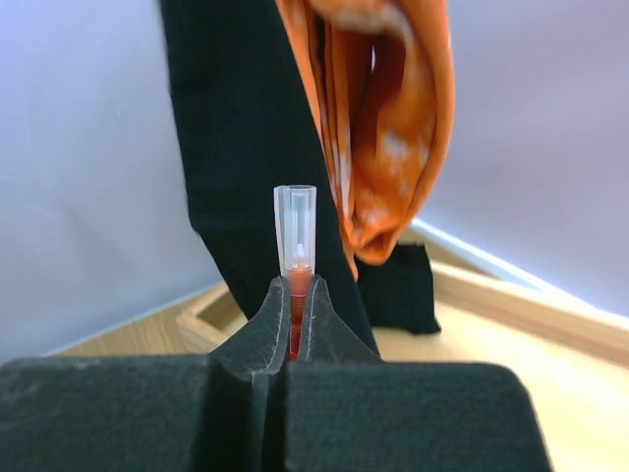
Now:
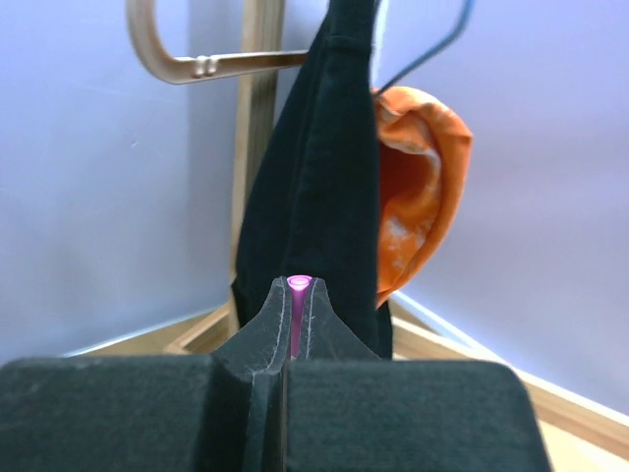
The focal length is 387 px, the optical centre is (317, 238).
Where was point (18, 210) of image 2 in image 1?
[16, 195]
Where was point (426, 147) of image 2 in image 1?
[380, 9]
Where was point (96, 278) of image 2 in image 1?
[114, 255]
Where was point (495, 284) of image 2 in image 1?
[560, 209]
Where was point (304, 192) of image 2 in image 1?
[177, 83]
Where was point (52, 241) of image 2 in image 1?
[59, 222]
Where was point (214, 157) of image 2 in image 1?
hidden
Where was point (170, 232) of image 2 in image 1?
[179, 200]
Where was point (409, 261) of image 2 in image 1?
[415, 183]
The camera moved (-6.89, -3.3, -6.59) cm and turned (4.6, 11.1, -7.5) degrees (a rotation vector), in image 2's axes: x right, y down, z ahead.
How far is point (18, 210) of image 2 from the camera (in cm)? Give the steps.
Same point in image 1: (16, 195)
Lens distortion: small
Corrected for the turn = (16, 195) rotated by (-4.6, -11.1, 7.5) degrees = (-114, 169)
Parallax in x = -114 - 18 = -132 px
Pixels from centre = -114 - 317 = -431 px
Depth = (focal length * move right - pixels from centre * move ahead) / parallax = (387 * (-6.89) - (-431) * (-6.59)) / (-132) = (-2666.43 - 2840.29) / (-132) = -5506.72 / (-132) = 41.7 cm
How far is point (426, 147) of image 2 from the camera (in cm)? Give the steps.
Same point in image 1: (380, 9)
Lens distortion: small
Corrected for the turn = (380, 9) rotated by (-4.6, -11.1, 7.5) degrees = (329, 58)
Parallax in x = 329 - 426 = -97 px
Pixels from centre = 329 - 317 = 12 px
Depth = (focal length * move right - pixels from centre * move ahead) / parallax = (387 * (-6.89) - 12 * (-6.59)) / (-97) = (-2666.43 - (-79.08)) / (-97) = -2587.35 / (-97) = 26.7 cm
